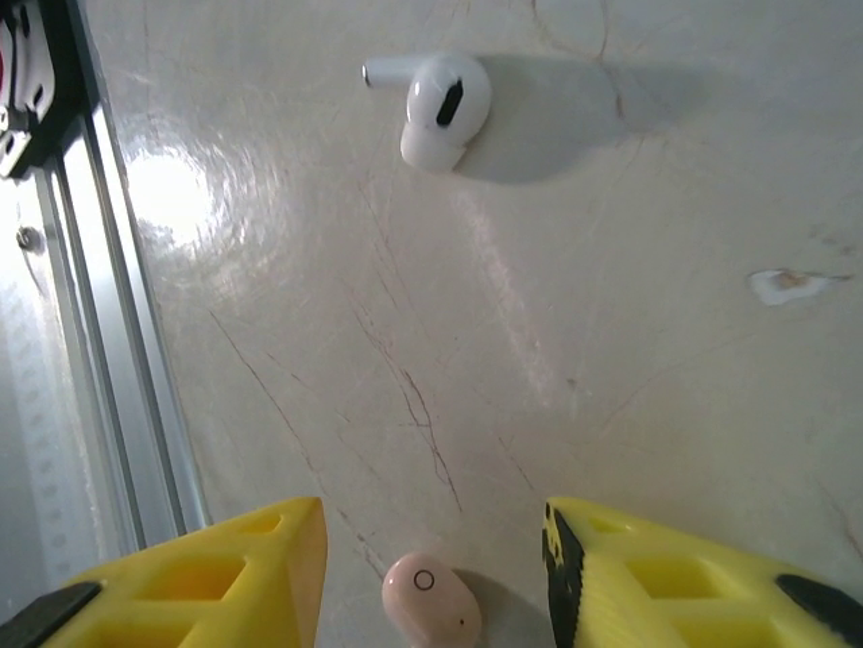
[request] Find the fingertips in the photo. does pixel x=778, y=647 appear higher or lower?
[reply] lower
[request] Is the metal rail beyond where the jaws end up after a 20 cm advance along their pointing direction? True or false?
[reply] false
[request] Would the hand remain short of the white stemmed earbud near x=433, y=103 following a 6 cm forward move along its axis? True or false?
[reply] false
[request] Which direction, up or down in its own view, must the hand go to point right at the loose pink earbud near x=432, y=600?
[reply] down
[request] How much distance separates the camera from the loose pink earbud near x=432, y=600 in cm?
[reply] ~10.7 cm
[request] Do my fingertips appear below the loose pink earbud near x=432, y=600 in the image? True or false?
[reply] false
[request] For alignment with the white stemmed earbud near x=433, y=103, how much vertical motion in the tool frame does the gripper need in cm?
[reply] 6.6 cm up
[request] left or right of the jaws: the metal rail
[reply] left
